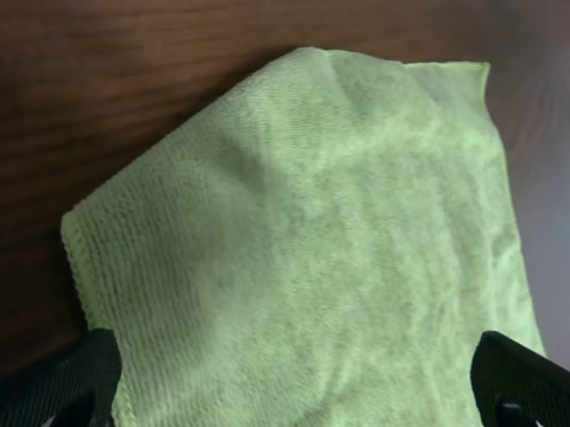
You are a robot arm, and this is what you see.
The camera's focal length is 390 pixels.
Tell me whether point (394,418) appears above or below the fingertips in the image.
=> below
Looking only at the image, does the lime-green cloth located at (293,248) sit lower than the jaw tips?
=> no
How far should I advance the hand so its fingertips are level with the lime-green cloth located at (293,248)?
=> 2.6 in
